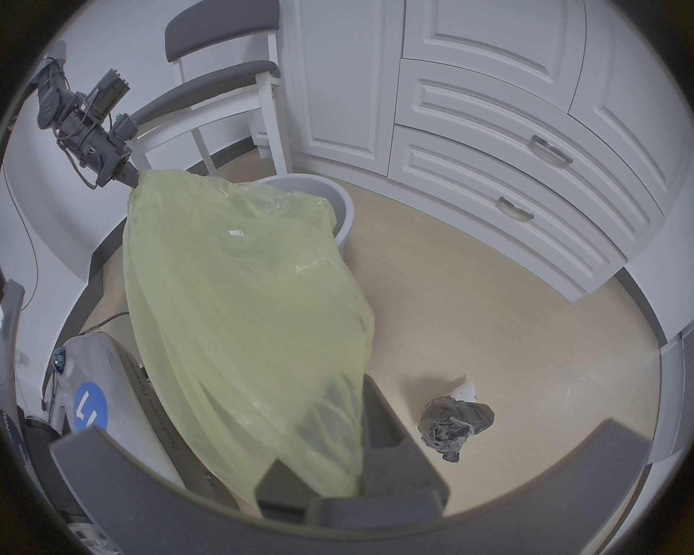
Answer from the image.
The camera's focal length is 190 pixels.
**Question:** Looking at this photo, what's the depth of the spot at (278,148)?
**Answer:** 35.0 centimetres

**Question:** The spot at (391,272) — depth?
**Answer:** 46.8 centimetres

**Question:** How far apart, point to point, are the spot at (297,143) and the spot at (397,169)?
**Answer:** 45.7 centimetres

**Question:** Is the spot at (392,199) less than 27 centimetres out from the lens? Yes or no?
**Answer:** no

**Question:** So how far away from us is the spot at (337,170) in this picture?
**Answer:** 68.6 centimetres

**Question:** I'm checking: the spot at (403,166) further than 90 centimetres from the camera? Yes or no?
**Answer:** no

